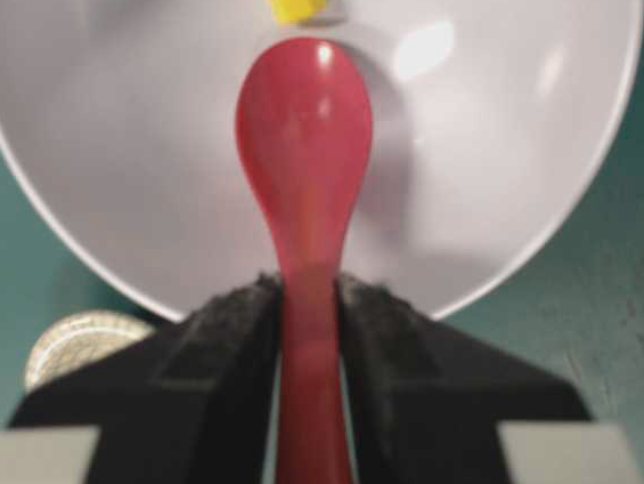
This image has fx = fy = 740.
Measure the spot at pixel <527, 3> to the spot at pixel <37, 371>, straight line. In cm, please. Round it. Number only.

19

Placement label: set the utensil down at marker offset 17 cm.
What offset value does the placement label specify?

The placement label specifies an offset of 17 cm.

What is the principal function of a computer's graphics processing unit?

A graphics processing unit chiefly performs the parallel calculations required to render images and video.

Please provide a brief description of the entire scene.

A dark gripper holds a red, spoon-like utensil over a large, pale round bowl on a dark green surface. A small yellow object is partly visible near the top edge, by the tip of the utensil. A small, round, ridged beige item lies at the lower left.

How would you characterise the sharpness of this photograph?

Rather soft and slightly blurry

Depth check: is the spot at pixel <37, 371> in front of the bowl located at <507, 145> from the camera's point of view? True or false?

false

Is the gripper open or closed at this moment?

Closed on a red handle

